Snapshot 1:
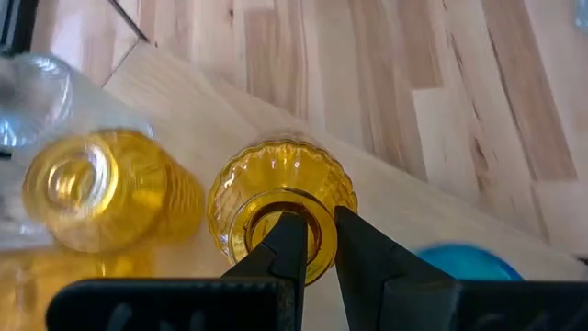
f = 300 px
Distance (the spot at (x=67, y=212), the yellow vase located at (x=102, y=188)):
1.8 cm
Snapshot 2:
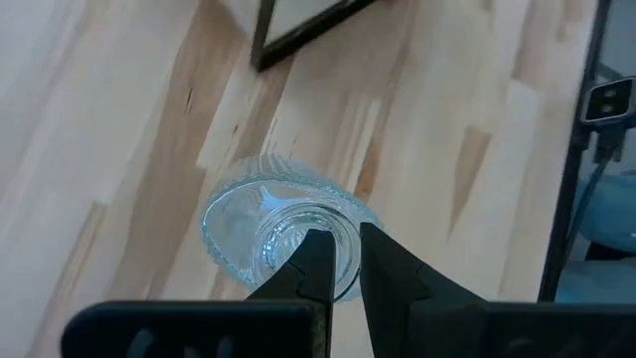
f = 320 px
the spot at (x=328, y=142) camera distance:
28.1 cm
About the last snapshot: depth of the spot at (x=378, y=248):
8.5 cm
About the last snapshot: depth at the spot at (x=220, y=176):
25.4 cm
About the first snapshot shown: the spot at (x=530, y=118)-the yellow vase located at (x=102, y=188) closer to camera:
The yellow vase located at (x=102, y=188)
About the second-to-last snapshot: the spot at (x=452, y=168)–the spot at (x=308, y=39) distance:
19.4 cm
